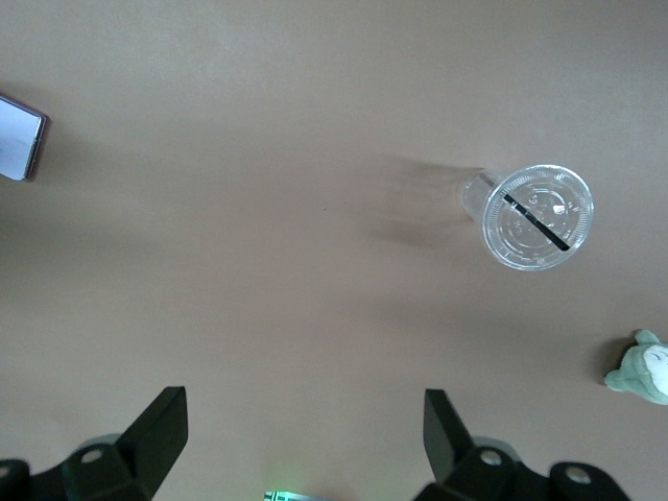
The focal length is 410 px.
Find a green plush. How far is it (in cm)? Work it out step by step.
Position in the image: (642, 371)
Opposite edges: (635, 394), (653, 334)
Span in the image = sqrt((653 - 635)^2 + (394 - 334)^2) = 63 px
True span ≈ 8.4 cm
Depth = focal length * true span / span in the image = 410 * 8.4 / 63 = 54.7 cm
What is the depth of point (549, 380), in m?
0.576
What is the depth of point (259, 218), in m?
0.508
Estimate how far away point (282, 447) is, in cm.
61.7
